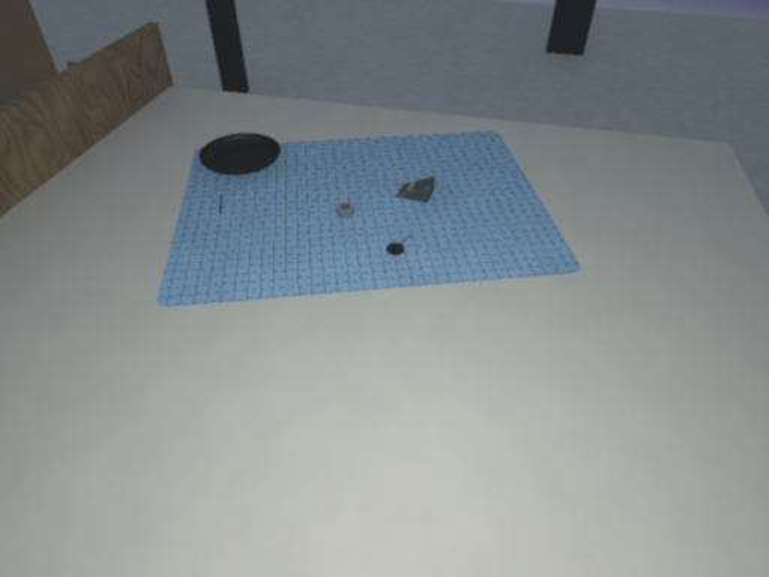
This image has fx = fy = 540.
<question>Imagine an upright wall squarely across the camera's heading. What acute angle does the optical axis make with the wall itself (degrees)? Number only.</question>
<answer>48</answer>
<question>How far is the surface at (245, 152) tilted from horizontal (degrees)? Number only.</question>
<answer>0</answer>
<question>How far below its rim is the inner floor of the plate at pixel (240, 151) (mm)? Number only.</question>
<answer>14</answer>
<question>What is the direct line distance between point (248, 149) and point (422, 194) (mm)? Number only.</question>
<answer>353</answer>
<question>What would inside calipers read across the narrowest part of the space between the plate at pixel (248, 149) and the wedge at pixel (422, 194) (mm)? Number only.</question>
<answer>228</answer>
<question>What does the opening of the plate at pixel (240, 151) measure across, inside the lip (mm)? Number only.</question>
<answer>137</answer>
